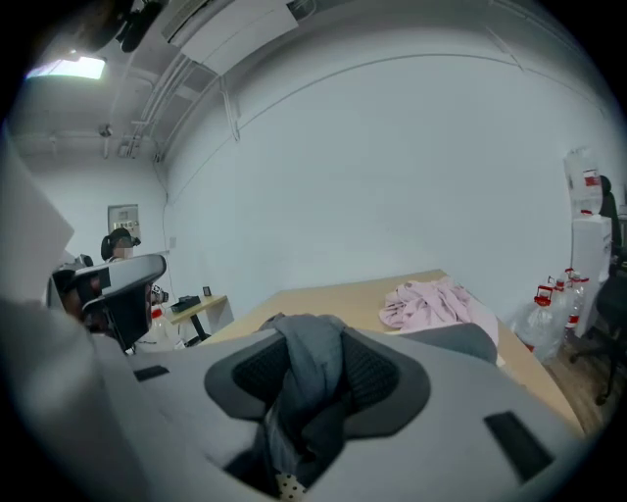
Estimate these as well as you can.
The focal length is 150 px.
Depth estimate for the point at [352, 309], please. Use cm.
56.8 centimetres
Can you measure the point at [438, 305] to the point at [192, 330], in cm?
293.5 centimetres
Is the point at [192, 330] at less than 440 centimetres from the camera? True or false?
True
Distance between the point at [313, 178] and the point at [231, 240] please
Use cm.
88.2 centimetres
The point at [313, 178] or the point at [231, 240]: which one is farther away from the camera?
The point at [231, 240]
Quick sanity check: the point at [239, 200] more than 80 centimetres out from the camera? True or false?
True
depth from camera for the point at [227, 293]
Use cm.
137.7 centimetres
what is distance of the point at [438, 305] to the camera
Use cm.
25.5 centimetres
